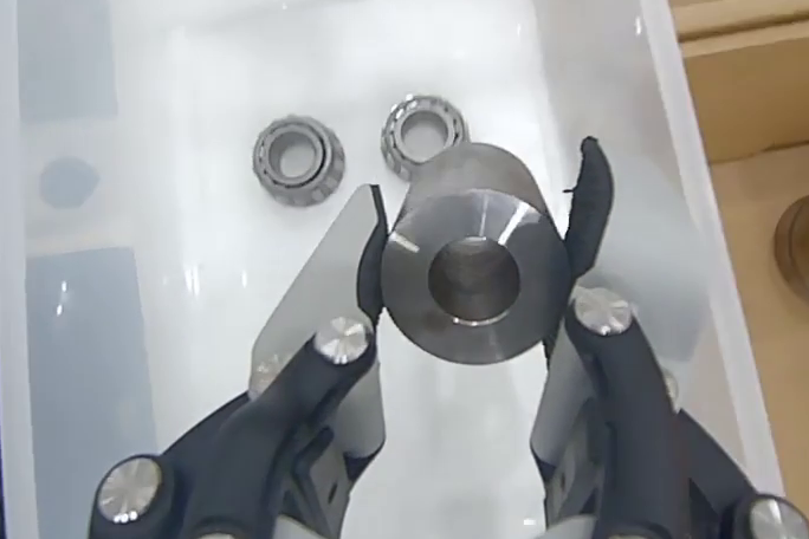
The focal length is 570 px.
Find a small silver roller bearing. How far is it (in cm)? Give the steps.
Position in the image: (296, 158)
Edges: (253, 161), (344, 161)
Size in the image = 344 − 253 = 91 px
True size ≈ 3.7 cm
Distance = focal length × true size / size in the image = 570 × 3.7 / 91 = 23.2 cm
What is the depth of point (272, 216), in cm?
24.6
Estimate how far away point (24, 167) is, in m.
0.156
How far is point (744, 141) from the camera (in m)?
0.233
